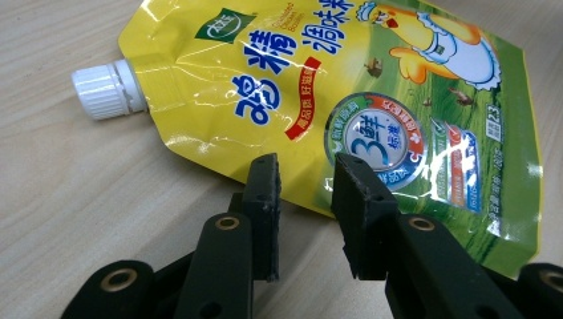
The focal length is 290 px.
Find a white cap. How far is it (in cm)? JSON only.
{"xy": [108, 89], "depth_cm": 10.8}
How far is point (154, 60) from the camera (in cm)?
10.1
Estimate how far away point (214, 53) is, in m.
0.12
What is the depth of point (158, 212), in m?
0.11
